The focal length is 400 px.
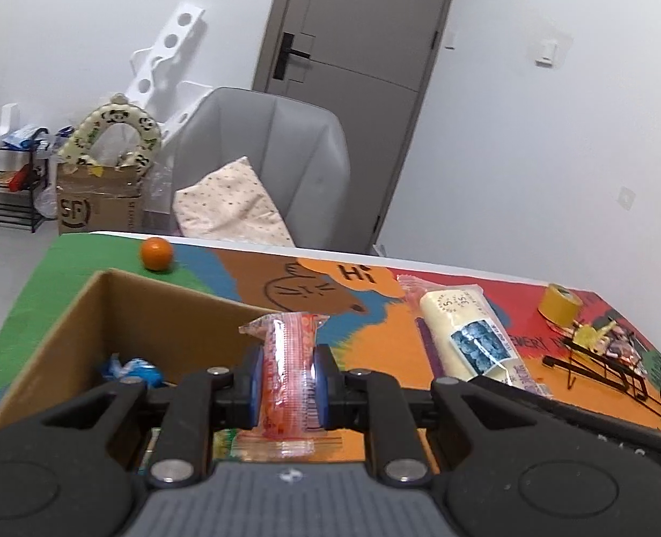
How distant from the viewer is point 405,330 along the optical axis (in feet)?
1.663

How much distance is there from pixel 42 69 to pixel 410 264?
1899mm

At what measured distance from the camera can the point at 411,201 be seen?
6.603ft

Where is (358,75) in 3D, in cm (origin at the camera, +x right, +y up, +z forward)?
(15.8, 96.1, 184.6)

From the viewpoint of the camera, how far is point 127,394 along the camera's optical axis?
8.3 cm

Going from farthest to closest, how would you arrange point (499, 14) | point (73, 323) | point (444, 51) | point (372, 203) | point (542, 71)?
point (372, 203), point (444, 51), point (499, 14), point (542, 71), point (73, 323)

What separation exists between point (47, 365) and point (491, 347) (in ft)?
0.817

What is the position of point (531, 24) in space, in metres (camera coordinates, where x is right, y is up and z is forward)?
(0.806, 0.923, 1.197)

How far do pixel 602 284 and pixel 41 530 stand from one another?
1.213 metres

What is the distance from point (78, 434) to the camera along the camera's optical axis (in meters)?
0.061

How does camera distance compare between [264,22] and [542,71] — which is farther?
[264,22]

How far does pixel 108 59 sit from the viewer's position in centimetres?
146.7

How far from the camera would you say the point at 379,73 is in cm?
186.1

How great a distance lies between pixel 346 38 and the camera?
5.675 ft

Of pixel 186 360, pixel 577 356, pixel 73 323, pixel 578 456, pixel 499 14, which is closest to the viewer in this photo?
pixel 578 456

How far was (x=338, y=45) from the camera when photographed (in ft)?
5.708

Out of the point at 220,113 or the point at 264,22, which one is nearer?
the point at 220,113

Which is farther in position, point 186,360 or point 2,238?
point 2,238

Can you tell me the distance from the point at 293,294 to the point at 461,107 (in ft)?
4.997

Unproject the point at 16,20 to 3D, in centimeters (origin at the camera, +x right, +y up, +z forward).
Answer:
(-147.0, 120.1, 118.9)

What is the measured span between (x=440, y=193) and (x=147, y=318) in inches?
66.17

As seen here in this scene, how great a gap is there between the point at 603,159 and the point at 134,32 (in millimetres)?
1923

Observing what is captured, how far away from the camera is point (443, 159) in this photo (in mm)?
1780
